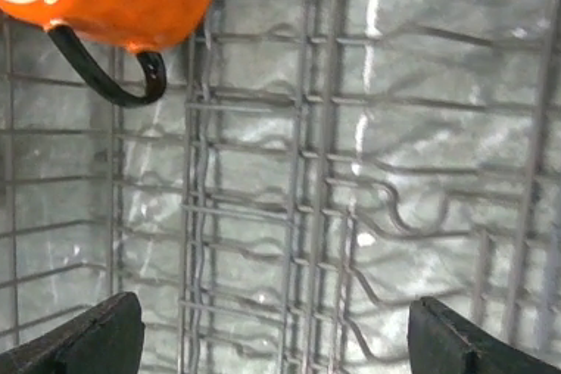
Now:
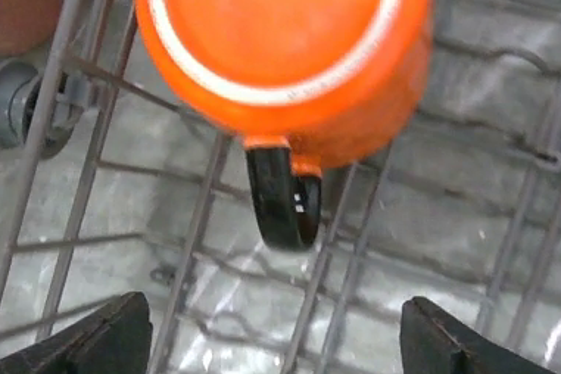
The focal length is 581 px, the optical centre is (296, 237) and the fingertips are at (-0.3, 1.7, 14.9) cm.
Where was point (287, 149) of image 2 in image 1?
[67, 26]
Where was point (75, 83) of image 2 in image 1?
out of view
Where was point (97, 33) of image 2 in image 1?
out of view
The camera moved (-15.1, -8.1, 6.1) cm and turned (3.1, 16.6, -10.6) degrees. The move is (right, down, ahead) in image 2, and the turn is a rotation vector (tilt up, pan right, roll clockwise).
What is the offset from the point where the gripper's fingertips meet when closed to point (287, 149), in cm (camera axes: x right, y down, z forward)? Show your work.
In image 1: (67, 26)
Lens distortion: small
Without the rotation = (67, 26) rotated by (-3.1, -16.6, 10.6) degrees = (-100, -31)
Disparity in x = -100 - 287 = -387 px
Pixels from centre = -100 - 296 = -396 px
Depth = (focal length * move right - pixels from centre * move ahead) / disparity = (581 * (-15.1) - (-396) * 6.1) / (-387) = (-8773.1 - (-2415.6)) / (-387) = -6357.5 / (-387) = 16.4 cm
Right of the camera = (x - centre x) * depth / focal length = (287 - 296) * 16.4 / 581 = -0.3 cm
Down from the camera = (y - centre y) * depth / focal length = (149 - 237) * 16.4 / 581 = -2.5 cm
From the fingertips = (right, down, depth) - fingertips = (-0.3, -2.5, 16.4) - (-0.3, 1.7, 14.9) = (0.0, -4.2, 1.5) cm
Between the fingers? no
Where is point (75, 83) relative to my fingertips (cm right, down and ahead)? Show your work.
In image 1: out of view, so can't triangulate
Depth by eye ~ 17.6 cm
Right of the camera = (x - centre x) * depth / focal length = (75 - 296) * 17.6 / 581 = -6.7 cm
Down from the camera = (y - centre y) * depth / focal length = (83 - 237) * 17.6 / 581 = -4.7 cm
From the fingertips = (right, down, depth) - fingertips = (-6.7, -4.7, 17.6) - (-0.3, 1.7, 14.9) = (-6.4, -6.4, 2.7) cm
Between the fingers? no
